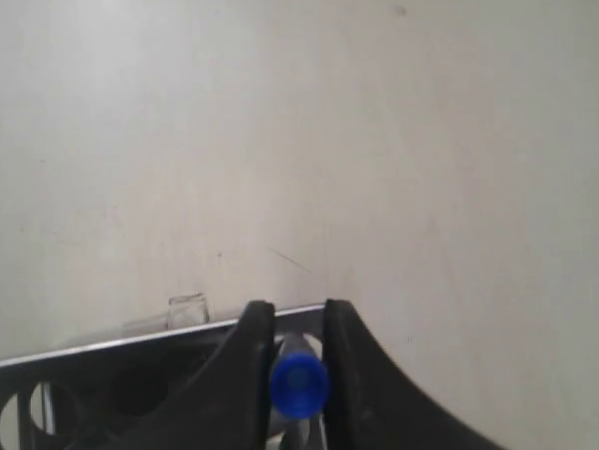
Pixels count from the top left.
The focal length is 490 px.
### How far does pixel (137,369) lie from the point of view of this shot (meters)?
0.153

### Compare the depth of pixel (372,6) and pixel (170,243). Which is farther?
pixel (372,6)

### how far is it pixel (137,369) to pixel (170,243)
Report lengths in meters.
0.101

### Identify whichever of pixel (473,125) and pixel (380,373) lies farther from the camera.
pixel (473,125)

